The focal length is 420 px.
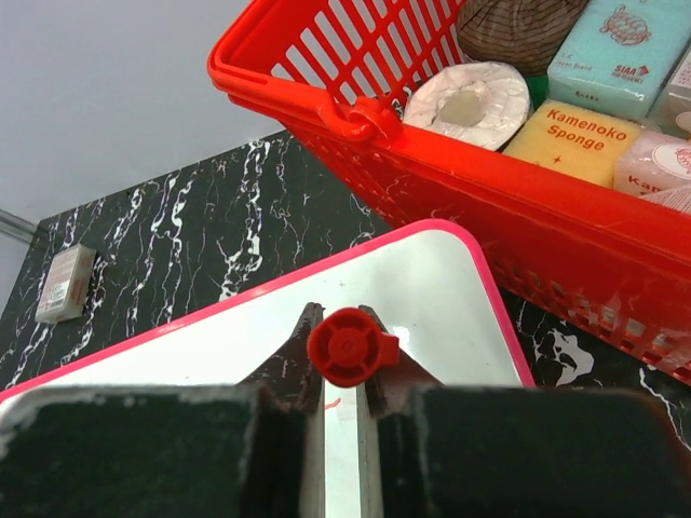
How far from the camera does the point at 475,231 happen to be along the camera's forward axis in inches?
9.81

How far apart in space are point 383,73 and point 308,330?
0.953ft

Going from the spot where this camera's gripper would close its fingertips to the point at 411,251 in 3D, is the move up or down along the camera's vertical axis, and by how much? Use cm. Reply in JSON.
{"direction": "up", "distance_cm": 2.5}

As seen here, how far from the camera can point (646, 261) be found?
4.90 inches

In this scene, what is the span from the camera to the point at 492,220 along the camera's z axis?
0.213 m

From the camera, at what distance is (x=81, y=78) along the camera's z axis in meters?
0.519

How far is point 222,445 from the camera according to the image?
32 mm

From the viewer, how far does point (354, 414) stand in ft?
0.776

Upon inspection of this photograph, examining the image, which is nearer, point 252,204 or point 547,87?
point 547,87

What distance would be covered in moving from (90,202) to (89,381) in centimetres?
58.3

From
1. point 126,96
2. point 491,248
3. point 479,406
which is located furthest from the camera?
point 126,96

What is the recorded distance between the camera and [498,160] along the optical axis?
14.7 centimetres

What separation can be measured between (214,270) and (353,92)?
299 mm

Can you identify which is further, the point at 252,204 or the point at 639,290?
the point at 252,204

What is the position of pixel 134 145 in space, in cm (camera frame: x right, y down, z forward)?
(-32.1, -17.7, 62.5)

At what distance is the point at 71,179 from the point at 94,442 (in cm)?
81.1

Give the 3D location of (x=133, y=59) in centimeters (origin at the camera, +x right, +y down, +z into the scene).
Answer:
(-25.7, -24.2, 49.6)

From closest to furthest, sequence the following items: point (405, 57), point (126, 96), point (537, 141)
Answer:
point (537, 141) → point (405, 57) → point (126, 96)

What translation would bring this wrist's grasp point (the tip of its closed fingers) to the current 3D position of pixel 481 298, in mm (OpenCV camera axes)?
(67, -2, 60)

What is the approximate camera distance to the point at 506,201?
0.484 ft

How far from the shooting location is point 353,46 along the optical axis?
315 millimetres

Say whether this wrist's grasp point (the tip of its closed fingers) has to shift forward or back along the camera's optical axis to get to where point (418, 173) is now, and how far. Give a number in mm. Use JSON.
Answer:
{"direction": "forward", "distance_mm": 26}

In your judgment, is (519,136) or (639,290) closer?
(639,290)

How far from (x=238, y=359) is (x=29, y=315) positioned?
0.623 metres

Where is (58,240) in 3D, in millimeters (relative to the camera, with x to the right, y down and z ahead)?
(-510, -41, 734)

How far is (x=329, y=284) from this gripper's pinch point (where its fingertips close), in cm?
7.8

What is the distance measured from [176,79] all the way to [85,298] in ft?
1.145
